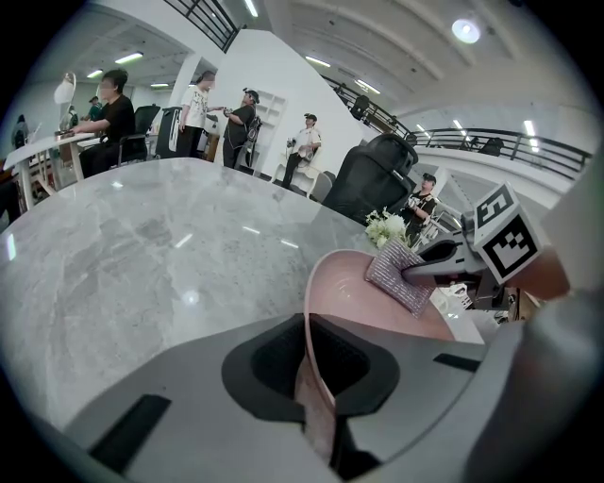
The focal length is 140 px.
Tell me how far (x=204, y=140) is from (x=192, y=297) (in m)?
4.01

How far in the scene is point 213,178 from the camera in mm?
299

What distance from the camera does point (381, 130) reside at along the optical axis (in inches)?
149.75

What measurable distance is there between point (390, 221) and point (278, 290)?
42.0 cm

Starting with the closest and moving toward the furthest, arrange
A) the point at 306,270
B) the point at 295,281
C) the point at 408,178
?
the point at 295,281
the point at 306,270
the point at 408,178

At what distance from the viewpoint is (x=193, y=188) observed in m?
0.23

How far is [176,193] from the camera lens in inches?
7.43

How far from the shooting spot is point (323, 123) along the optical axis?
2.70m

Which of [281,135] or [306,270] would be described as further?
[281,135]

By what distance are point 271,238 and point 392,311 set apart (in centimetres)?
21.2

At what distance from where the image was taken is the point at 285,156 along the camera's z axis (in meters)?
2.99

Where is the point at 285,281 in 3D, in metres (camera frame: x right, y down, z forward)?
(-0.022, 0.041, 0.156)

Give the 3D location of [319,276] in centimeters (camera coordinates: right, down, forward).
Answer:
(1.5, 3.5, 15.3)

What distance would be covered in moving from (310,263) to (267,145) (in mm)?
3678

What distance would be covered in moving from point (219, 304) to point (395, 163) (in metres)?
0.85

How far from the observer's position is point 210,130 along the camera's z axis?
7.768 ft

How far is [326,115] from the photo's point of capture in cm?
260.9

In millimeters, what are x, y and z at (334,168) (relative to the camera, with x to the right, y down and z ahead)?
(713, -1890, 3205)

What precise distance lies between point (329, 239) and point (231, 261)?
20.2 centimetres

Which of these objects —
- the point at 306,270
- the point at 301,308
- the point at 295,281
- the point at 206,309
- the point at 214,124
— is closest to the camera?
the point at 206,309

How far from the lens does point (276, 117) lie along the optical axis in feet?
8.38

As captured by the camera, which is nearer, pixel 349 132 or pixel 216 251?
pixel 216 251

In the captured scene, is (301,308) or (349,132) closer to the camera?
(301,308)
